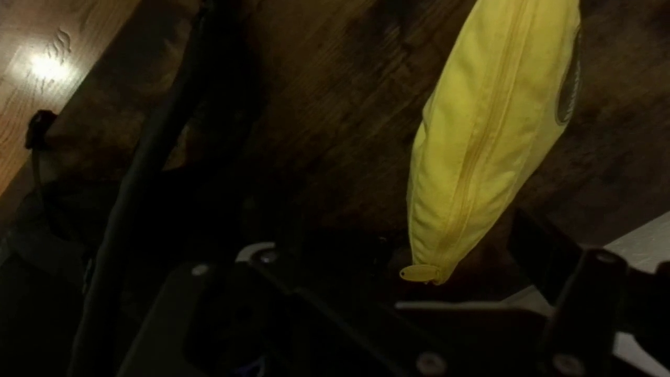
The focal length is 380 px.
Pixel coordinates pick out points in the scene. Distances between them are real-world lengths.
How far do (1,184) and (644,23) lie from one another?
1.504ft

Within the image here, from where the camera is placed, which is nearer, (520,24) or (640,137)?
(520,24)

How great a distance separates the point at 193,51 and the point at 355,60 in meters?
0.096

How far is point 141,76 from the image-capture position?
252mm

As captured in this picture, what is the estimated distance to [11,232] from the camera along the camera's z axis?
0.898ft

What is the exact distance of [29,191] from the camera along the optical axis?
300 mm

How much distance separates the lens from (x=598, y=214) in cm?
28.9

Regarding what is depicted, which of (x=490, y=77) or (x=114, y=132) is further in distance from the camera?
(x=114, y=132)

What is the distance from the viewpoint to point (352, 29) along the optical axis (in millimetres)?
233

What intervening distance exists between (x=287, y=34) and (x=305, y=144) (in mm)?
73

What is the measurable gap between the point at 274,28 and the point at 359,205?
5.45 inches

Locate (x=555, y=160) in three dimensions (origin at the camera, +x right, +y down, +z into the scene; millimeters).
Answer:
(153, -21, 269)

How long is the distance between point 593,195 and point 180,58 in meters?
0.303

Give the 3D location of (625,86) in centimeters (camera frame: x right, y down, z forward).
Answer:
(18.1, -6.5, 24.2)

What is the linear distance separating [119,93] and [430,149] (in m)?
0.208

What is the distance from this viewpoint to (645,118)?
9.89 inches

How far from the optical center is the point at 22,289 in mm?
277

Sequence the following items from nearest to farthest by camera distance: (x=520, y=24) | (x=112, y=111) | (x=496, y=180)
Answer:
(x=520, y=24)
(x=496, y=180)
(x=112, y=111)

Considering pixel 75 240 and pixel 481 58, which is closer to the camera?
pixel 481 58

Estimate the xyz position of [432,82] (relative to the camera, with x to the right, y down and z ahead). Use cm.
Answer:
(6.1, -6.9, 24.7)

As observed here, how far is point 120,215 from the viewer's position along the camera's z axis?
199 millimetres

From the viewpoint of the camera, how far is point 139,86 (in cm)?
25.6

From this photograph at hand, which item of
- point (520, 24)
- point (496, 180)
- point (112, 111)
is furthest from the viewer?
point (112, 111)
